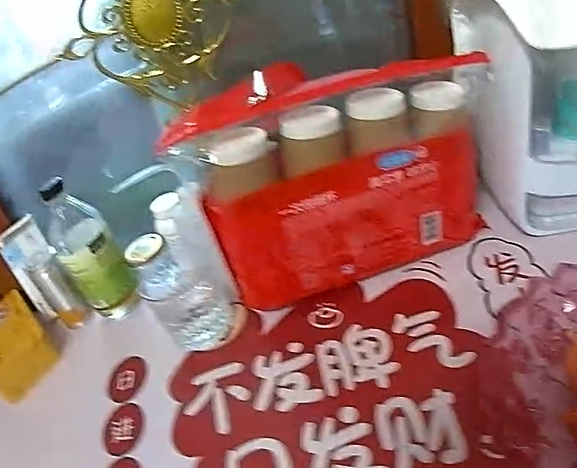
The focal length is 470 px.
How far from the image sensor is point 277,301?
0.505 m

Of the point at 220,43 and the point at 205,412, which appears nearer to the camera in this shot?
the point at 205,412

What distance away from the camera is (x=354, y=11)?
1.779 feet

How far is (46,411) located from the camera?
499mm

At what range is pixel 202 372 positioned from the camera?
47.7cm

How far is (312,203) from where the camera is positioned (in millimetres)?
444

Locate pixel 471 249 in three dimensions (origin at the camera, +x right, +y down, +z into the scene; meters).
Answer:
(0.211, 0.012, 0.521)

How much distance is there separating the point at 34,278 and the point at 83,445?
0.244 m

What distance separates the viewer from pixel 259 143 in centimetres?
42.5

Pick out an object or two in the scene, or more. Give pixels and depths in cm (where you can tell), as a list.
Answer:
- glass (197, 301)
- yellow box (13, 343): 55.1 cm

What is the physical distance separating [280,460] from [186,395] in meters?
0.136

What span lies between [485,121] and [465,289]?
204 millimetres

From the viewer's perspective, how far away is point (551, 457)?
0.931ft

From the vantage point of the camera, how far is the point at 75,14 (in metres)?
0.493

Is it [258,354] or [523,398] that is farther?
[258,354]

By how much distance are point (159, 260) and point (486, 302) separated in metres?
0.384

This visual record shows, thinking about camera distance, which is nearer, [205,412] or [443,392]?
[443,392]

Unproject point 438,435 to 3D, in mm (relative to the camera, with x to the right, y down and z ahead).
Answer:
(124, 166, 350)
